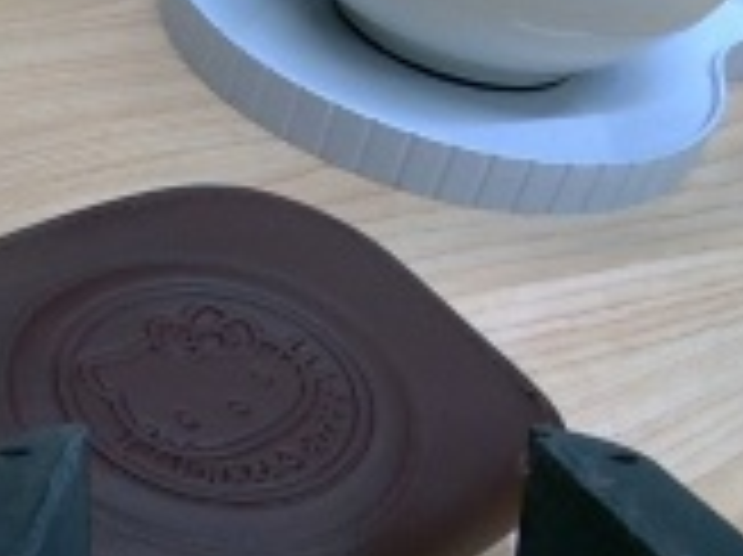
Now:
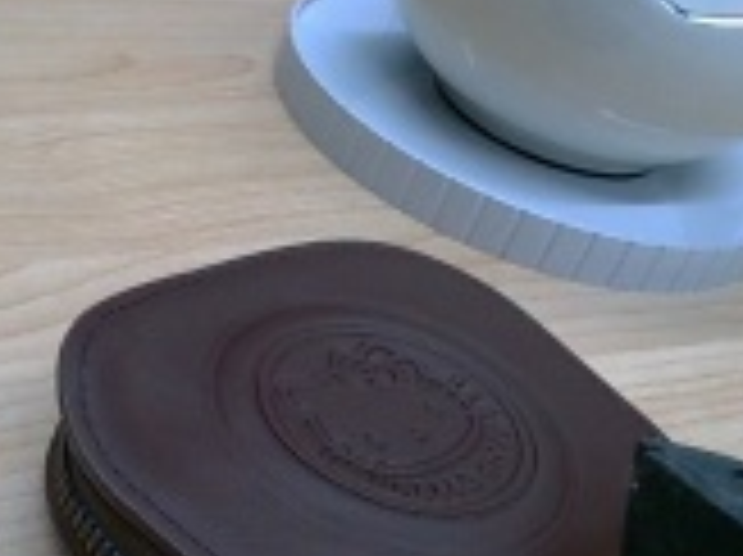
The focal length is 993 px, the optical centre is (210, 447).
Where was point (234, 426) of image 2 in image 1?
[24, 414]
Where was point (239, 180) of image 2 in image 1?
[107, 119]
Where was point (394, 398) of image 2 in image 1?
[218, 368]
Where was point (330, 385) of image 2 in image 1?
[145, 357]
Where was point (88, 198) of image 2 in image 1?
out of view
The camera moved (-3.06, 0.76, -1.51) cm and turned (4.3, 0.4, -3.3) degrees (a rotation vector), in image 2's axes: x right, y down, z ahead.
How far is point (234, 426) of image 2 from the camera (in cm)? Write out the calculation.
In image 1: (24, 414)
Lens distortion: small
With the camera's turn undone = (24, 414) rotated by (-4.3, -0.4, 3.3) degrees = (17, 478)
Shift in x = 17 - 234 = -217 px
Pixels from centre = 17 - 210 = -193 px
Depth = (focal length * move right - pixels from centre * move ahead) / shift = (993 * (-3.06) - (-193) * (-1.51)) / (-217) = (-3038.58 - 291.43) / (-217) = -3330.01 / (-217) = 15.3 cm
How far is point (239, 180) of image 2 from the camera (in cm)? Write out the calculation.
In image 1: (107, 119)
Lens distortion: small
With the camera's turn undone = (107, 119) rotated by (-4.3, -0.4, 3.3) degrees = (119, 194)
Shift in x = 119 - 239 = -120 px
Pixels from centre = 119 - 210 = -91 px
Depth = (focal length * move right - pixels from centre * move ahead) / shift = (993 * (-3.06) - (-91) * (-1.51)) / (-120) = (-3038.58 - 137.41) / (-120) = -3175.99 / (-120) = 26.5 cm
